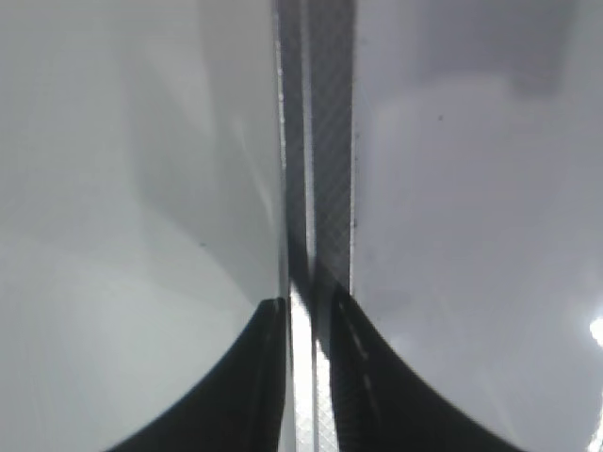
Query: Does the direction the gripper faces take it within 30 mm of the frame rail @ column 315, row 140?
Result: no
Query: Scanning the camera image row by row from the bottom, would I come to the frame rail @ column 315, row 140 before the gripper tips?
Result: no
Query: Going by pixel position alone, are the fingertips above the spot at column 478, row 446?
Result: yes
